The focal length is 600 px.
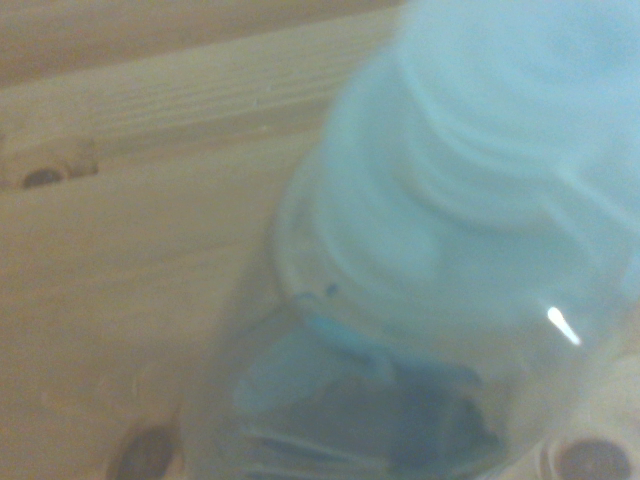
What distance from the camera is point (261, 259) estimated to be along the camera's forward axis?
287 millimetres

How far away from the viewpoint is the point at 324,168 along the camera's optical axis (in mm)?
301

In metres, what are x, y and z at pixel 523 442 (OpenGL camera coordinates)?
(0.089, -0.084, -0.262)

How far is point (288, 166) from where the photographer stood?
302 mm

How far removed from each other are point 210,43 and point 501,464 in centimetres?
25.0

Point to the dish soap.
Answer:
(450, 250)

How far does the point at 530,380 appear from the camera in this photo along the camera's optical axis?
269mm

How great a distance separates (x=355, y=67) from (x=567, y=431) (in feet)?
0.667

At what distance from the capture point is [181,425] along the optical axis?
0.870 ft

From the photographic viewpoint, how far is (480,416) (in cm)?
26.4

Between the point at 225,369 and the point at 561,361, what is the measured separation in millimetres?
150

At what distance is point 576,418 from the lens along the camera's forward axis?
0.874ft

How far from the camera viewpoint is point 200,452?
0.260 meters

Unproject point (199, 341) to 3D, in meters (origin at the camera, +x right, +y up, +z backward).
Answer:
(-0.054, -0.043, -0.276)
